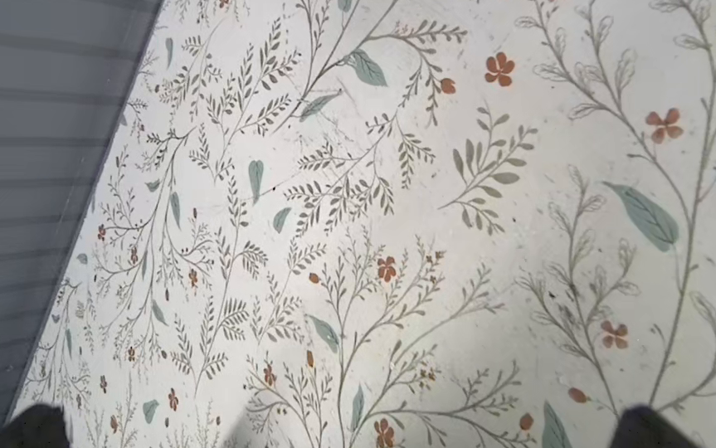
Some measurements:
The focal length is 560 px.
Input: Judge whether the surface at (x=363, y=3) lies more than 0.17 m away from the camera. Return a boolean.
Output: True
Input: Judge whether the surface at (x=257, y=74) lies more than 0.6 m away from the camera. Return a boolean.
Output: False
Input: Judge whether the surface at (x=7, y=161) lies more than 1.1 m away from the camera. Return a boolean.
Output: False
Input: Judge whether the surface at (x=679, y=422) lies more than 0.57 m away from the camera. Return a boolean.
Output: False
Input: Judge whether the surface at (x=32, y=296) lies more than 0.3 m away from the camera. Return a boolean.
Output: True
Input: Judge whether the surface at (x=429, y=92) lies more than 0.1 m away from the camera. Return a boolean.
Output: True
